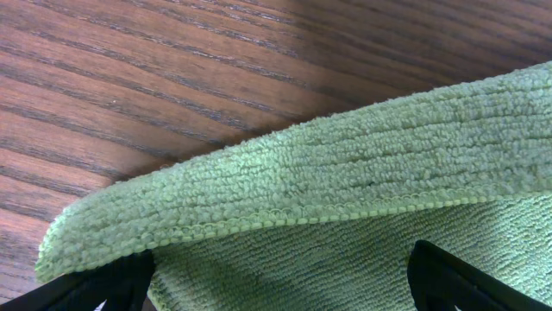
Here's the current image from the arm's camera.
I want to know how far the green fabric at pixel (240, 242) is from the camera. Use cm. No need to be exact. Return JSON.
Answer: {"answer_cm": 10}
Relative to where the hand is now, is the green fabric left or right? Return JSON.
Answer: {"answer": "left"}
